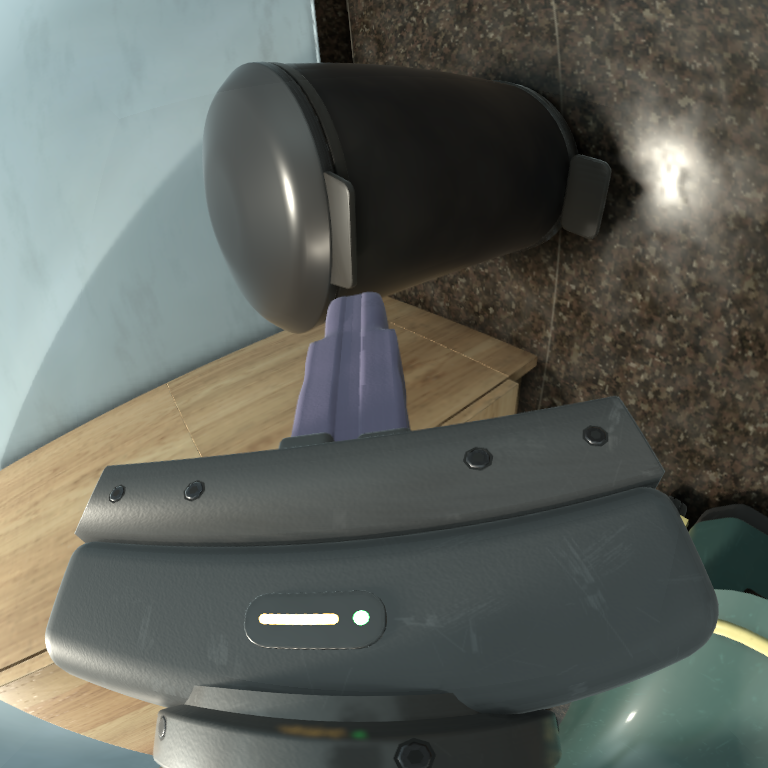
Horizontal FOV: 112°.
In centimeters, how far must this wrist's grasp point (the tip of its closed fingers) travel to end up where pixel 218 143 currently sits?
22.3

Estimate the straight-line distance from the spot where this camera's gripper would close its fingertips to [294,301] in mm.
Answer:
149

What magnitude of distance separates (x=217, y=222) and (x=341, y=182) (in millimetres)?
165

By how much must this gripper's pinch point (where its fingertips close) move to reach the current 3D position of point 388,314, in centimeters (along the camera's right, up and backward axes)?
(1.8, 10.8, -59.7)

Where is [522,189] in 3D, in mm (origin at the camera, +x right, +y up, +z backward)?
(136, 191, -336)

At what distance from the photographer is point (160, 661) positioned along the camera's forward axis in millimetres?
39

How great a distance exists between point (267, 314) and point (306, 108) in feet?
0.602

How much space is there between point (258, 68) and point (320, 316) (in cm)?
19.8

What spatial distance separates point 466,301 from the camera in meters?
0.652

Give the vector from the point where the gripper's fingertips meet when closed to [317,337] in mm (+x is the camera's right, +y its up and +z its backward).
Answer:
(-110, 58, -544)

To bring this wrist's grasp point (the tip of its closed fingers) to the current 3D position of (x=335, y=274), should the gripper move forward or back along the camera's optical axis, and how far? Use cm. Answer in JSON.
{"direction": "forward", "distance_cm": 10.0}

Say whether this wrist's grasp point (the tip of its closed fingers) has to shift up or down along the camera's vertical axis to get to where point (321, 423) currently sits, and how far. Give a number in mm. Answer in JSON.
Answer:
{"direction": "down", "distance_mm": 35}

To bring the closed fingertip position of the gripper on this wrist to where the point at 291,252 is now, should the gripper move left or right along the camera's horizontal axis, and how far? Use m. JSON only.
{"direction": "left", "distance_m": 0.052}

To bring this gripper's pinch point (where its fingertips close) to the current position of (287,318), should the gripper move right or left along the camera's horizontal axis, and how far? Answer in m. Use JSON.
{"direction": "left", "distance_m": 0.069}

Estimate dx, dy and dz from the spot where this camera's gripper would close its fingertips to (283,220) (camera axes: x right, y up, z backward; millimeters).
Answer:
(-56, 80, -84)

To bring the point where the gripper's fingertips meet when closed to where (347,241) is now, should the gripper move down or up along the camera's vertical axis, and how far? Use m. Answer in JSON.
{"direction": "up", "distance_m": 0.059}

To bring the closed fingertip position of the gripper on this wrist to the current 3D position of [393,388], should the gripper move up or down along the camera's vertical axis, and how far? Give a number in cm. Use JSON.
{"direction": "down", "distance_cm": 2.7}

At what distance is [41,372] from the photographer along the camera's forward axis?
0.462m

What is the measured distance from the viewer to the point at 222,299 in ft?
2.089

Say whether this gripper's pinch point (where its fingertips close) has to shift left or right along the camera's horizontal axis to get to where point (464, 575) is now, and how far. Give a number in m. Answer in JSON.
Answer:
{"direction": "right", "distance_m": 0.020}
